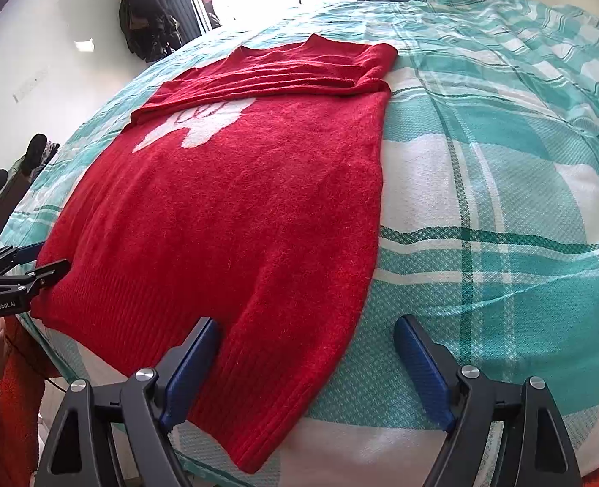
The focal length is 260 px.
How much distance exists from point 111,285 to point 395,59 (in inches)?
15.00

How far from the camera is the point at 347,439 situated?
0.075m

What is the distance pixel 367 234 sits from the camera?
11.1 cm

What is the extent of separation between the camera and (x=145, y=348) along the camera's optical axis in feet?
0.343

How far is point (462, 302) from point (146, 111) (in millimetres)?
389

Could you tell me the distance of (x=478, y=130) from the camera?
149 mm

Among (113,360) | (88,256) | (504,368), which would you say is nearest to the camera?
(504,368)

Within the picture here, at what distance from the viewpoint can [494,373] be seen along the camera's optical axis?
7.0 centimetres

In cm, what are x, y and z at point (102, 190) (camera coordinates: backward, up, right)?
(-18.7, 5.0, -18.2)

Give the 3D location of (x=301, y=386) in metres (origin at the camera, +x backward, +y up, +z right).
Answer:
(-0.086, -0.052, 0.000)

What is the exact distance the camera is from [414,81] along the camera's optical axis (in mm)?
215

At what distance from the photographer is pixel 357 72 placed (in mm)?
235

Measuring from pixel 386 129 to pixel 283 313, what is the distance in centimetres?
14.8

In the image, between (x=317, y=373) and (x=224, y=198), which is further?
(x=224, y=198)

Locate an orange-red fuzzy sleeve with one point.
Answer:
(11,408)

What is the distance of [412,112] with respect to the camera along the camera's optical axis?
0.578 feet

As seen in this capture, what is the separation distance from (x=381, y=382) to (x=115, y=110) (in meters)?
0.680

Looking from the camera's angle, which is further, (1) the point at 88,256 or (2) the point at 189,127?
(2) the point at 189,127
